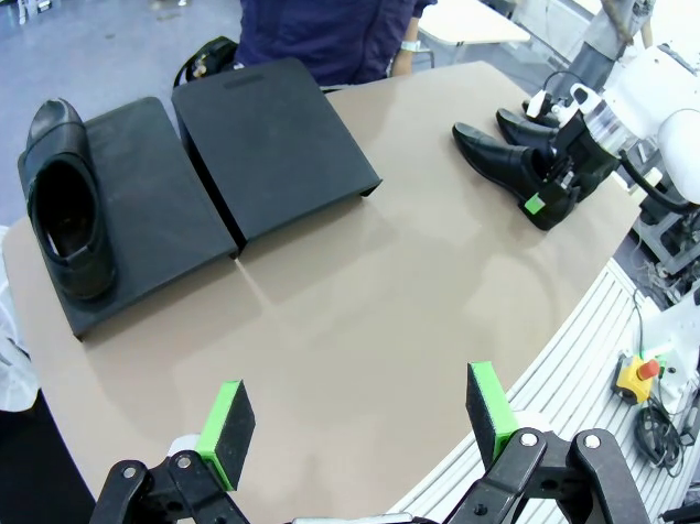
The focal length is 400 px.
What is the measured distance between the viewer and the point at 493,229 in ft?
2.117

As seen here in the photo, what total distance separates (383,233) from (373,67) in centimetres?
42.7

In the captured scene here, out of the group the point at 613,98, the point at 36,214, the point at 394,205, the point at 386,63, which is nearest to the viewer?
the point at 36,214

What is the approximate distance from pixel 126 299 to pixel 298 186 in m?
0.250

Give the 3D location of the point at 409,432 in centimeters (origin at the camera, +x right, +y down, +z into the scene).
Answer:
(7.0, 20.1, 44.0)

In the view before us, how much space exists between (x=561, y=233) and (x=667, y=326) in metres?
0.367

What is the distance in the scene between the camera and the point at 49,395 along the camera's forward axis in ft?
1.157

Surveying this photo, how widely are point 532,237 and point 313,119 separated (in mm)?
426

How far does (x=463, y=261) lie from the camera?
59.3cm

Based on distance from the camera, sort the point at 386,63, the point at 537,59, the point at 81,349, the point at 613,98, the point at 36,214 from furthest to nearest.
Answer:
the point at 537,59
the point at 386,63
the point at 613,98
the point at 81,349
the point at 36,214

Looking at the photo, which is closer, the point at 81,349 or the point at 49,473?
the point at 81,349

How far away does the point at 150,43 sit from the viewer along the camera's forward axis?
2.145m

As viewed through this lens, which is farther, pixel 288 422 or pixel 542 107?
pixel 542 107

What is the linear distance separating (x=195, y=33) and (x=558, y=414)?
2.879 metres

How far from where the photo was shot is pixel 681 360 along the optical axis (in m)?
0.655

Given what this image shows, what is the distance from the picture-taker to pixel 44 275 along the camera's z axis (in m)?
0.419

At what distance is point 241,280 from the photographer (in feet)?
1.617

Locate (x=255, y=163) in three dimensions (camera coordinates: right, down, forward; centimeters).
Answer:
(-12.0, -12.5, 48.8)

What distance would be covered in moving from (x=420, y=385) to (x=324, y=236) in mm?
240

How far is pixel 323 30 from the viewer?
655mm

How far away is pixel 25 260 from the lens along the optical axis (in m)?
0.420

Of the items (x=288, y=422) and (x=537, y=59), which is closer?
(x=288, y=422)

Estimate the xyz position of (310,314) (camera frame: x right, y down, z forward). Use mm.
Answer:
(-49, 65, 492)
